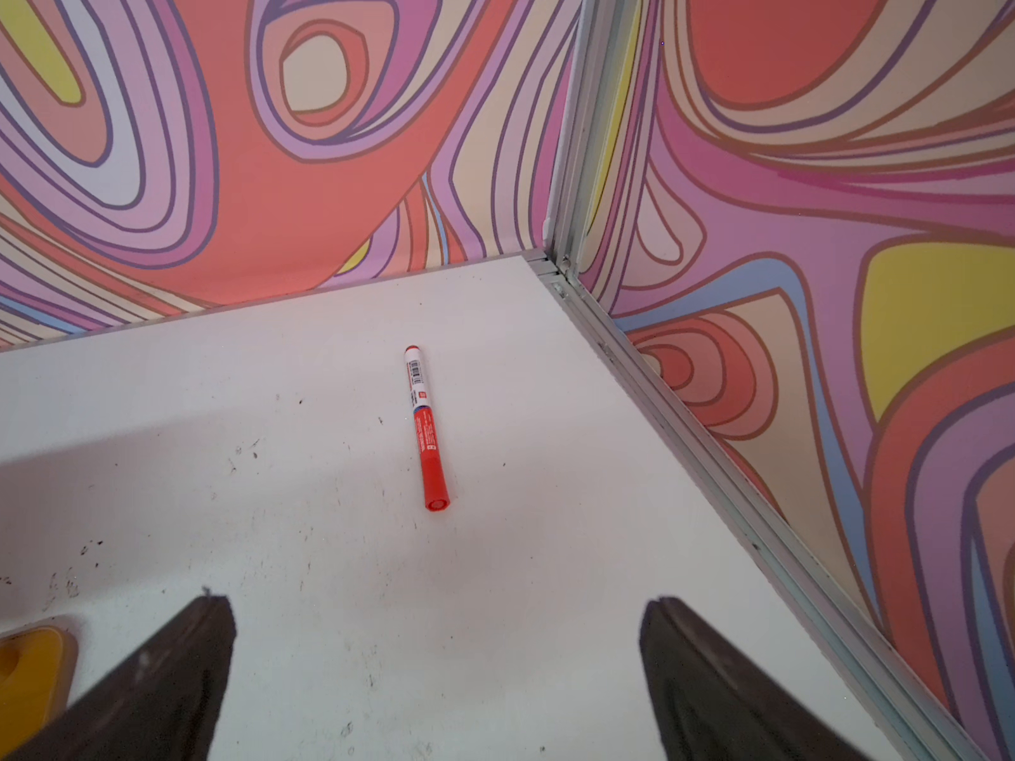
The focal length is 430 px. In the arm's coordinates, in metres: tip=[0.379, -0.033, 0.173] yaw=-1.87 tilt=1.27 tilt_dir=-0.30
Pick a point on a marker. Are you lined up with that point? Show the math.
Marker: pixel (427, 435)
Where the gripper would land if lowered straight down: (446, 748)
Gap right in the picture ≈ -0.015 m
Gap up in the picture ≈ 0.168 m
Picture right, in the arm's axes = (cos(yaw), sin(yaw)) = (cos(-1.87), sin(-1.87)) = (-0.295, -0.956)
Picture up, in the arm's axes = (-sin(yaw), cos(yaw)) = (0.956, -0.295)
Move = gap right · picture right + gap up · picture up = -0.015 · (-0.295, -0.956) + 0.168 · (0.956, -0.295) = (0.165, -0.035) m
New position = tip + move = (0.379, -0.033) + (0.165, -0.035) = (0.544, -0.068) m
Length of the move = √(0.165² + (-0.035)²) = 0.169 m
Lined up (within 0.02 m)? 0.169 ≥ 0.02, so no
